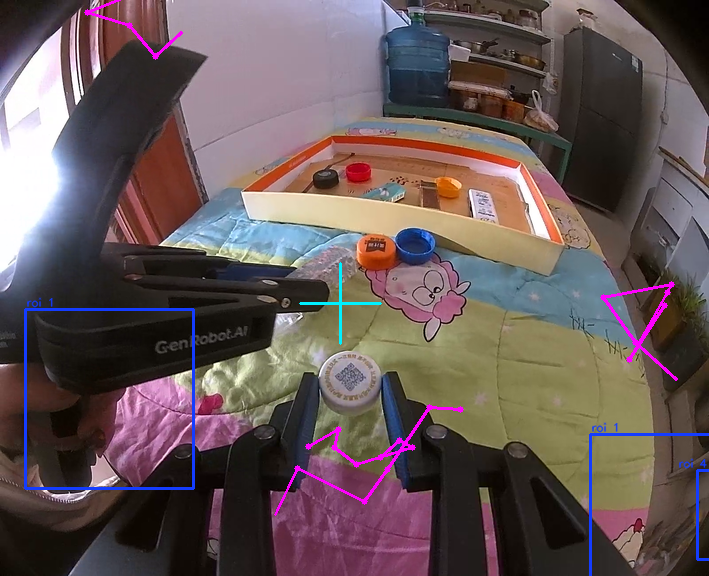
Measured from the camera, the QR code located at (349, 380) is 4.7 in away.
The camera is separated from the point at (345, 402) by 4.4 in.
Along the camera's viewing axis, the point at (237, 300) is 3.5 in out.
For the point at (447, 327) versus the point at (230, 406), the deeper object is the point at (447, 327).
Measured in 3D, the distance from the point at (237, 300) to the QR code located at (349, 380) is 2.4 in.
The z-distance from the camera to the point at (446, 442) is 2.9 in.
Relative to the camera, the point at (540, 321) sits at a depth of 6.2 in.
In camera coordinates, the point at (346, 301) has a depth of 7.0 in.
